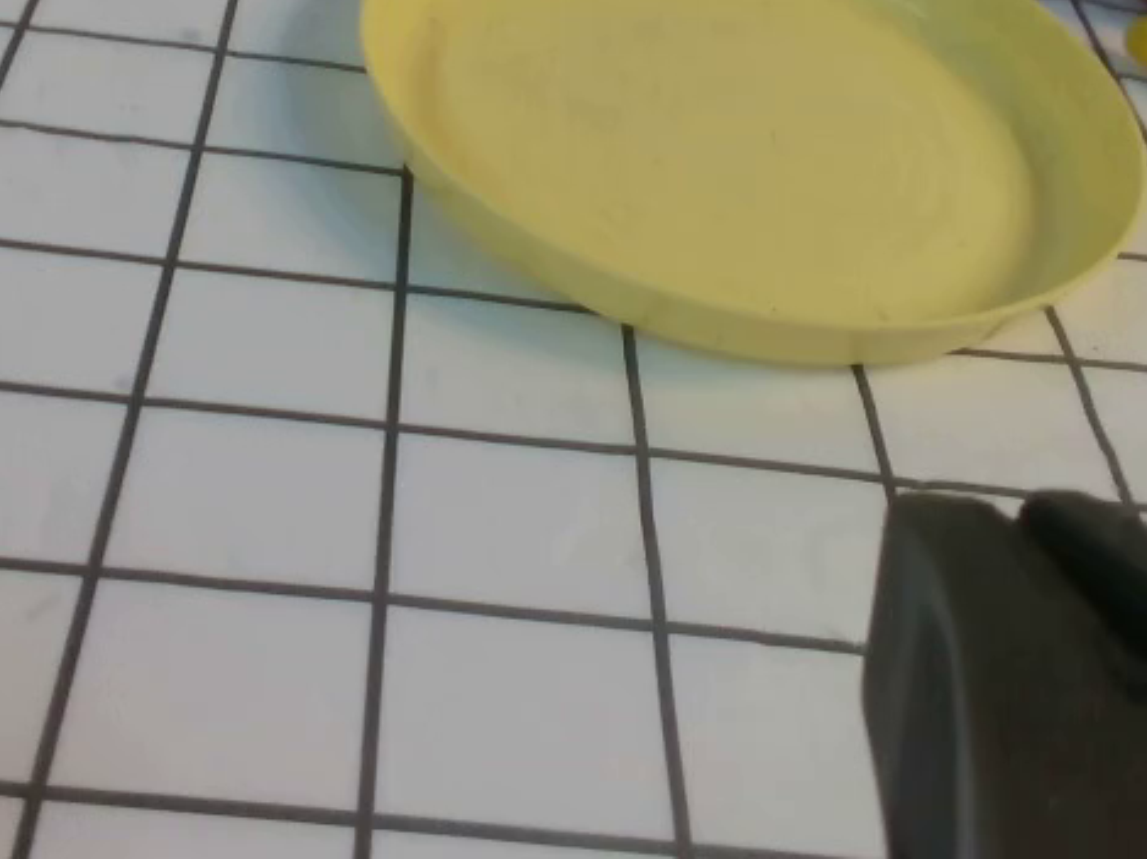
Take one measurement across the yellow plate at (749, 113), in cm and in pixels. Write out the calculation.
Real span ≈ 18.0 cm
Edges: (359, 38), (1143, 208)
Apparent span = √((1143 − 359)² + (208 − 38)²) = 802 px
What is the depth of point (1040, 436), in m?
0.302
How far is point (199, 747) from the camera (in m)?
0.231
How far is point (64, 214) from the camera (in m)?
0.322
